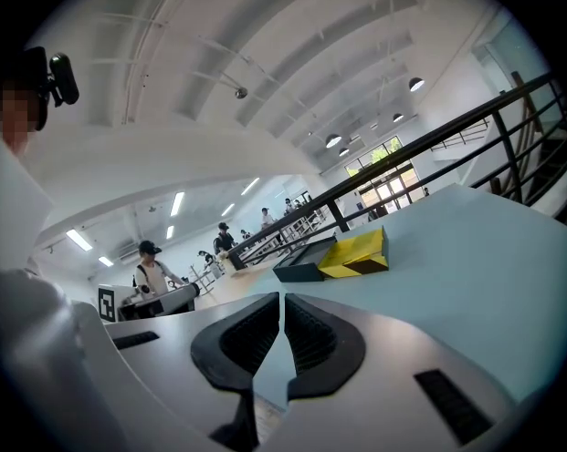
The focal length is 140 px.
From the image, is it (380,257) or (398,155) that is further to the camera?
(398,155)

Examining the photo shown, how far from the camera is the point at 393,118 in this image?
3926 mm

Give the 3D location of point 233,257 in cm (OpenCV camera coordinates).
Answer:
(-63.6, 40.2, 167.1)

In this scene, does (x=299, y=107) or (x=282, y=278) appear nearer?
(x=282, y=278)

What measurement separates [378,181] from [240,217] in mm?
7219

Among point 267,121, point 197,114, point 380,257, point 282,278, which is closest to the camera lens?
point 380,257

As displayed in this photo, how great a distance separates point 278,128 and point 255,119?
1.100 m

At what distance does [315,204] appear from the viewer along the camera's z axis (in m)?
0.937

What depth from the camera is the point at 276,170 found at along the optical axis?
3663mm

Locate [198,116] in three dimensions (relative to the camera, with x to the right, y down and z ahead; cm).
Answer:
(-159.4, -205.9, 191.8)

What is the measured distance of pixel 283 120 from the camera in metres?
3.606

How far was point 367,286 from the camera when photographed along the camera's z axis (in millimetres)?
296

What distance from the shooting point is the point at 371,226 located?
23.81 inches

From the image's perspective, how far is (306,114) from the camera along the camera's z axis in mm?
3568

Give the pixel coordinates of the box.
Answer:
(305,261)

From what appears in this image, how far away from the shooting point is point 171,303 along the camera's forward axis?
156 mm

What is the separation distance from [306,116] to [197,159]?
365.2 centimetres

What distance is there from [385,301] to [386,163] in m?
0.735
